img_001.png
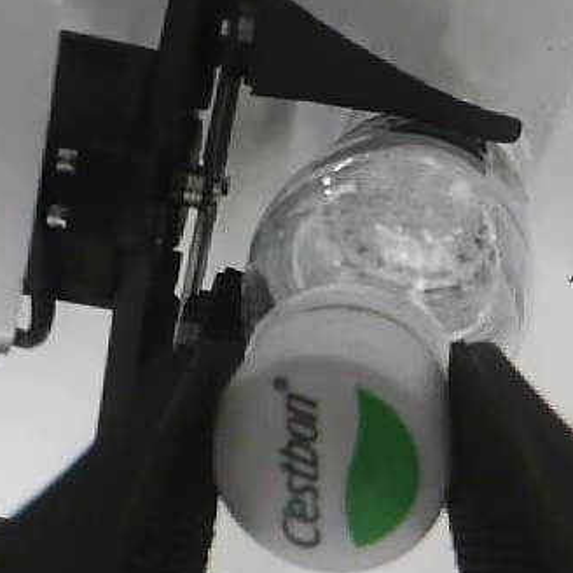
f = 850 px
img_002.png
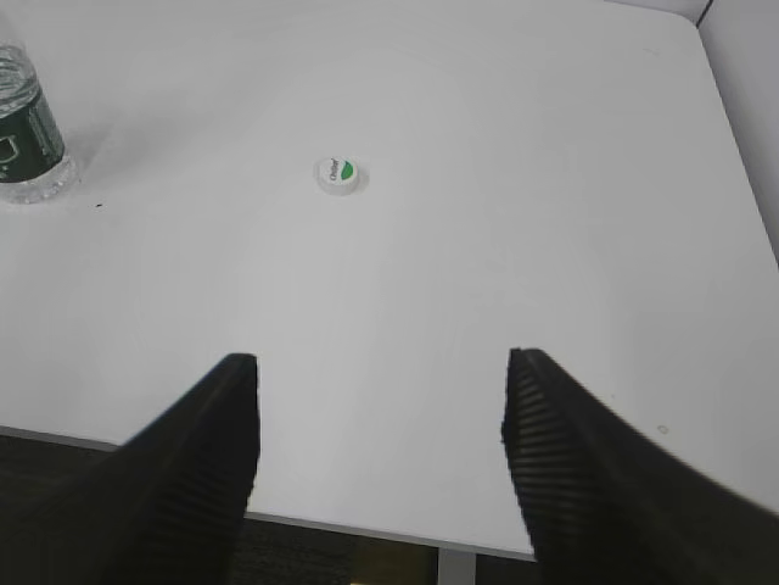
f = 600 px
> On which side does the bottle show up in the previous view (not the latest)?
right
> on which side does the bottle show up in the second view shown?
left
